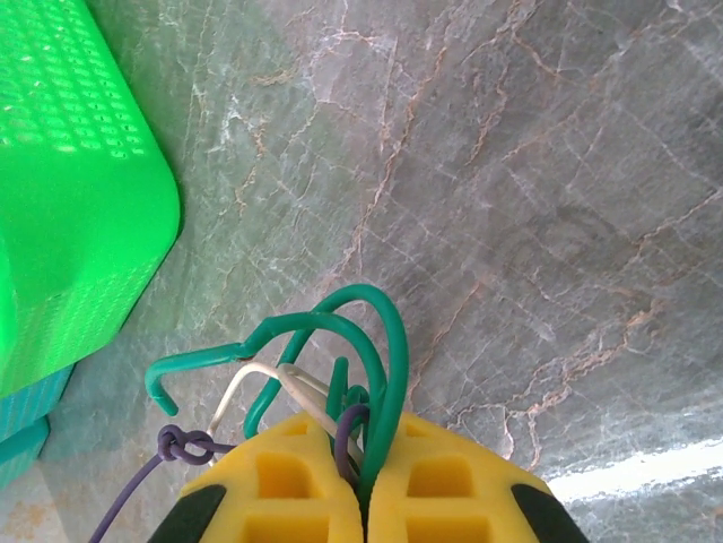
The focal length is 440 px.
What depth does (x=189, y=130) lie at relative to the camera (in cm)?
22.6

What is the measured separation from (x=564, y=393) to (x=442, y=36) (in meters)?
0.112

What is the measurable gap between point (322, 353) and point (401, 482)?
133mm

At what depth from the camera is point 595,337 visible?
12.1 cm

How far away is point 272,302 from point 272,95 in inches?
3.65

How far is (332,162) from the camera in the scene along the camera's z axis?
0.169 meters

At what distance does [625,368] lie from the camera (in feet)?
0.387

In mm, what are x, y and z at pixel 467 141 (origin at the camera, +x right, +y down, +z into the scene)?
(31, -38, 133)

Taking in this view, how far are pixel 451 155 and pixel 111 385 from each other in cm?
37.7

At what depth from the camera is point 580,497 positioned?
133 mm

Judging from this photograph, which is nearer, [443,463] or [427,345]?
[443,463]

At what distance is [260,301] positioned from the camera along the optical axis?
0.218m

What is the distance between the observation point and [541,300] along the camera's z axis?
12.9cm

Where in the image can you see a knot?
(180, 445)

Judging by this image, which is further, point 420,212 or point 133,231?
point 133,231

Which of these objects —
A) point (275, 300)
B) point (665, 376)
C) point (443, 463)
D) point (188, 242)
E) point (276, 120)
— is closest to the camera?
point (443, 463)

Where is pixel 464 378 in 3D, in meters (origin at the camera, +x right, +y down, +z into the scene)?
(0.034, 0.038, 0.151)

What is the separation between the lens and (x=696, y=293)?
0.343 feet
